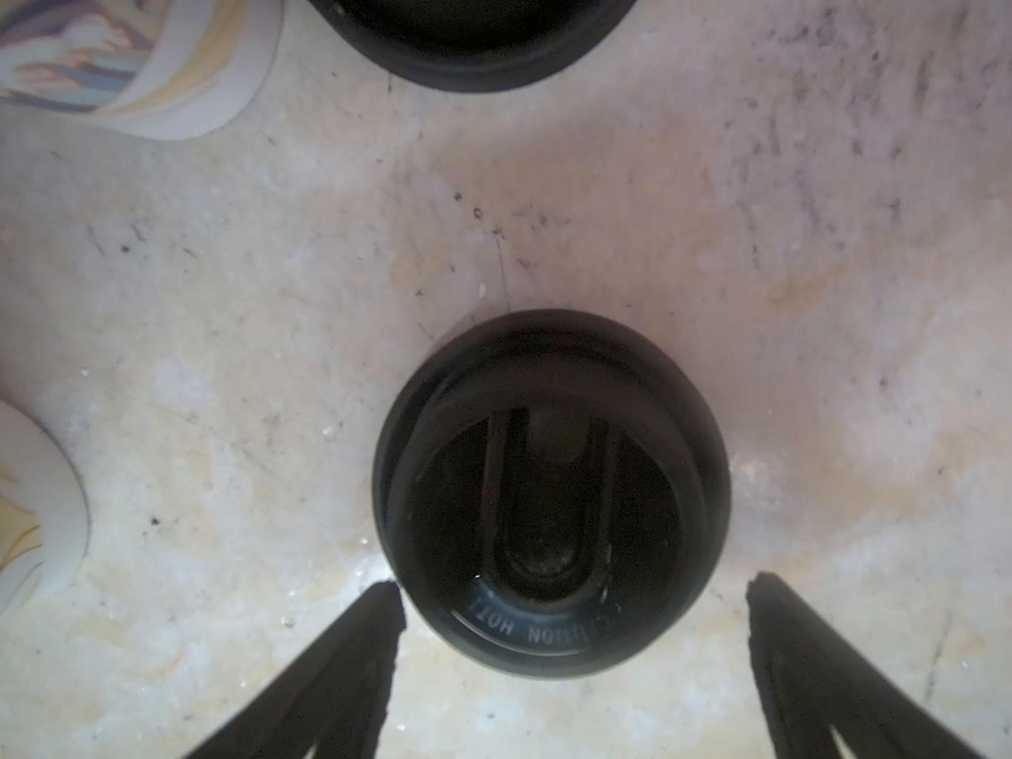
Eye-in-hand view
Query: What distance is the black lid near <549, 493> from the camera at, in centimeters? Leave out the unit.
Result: 10.8
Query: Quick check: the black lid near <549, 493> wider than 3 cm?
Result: Yes
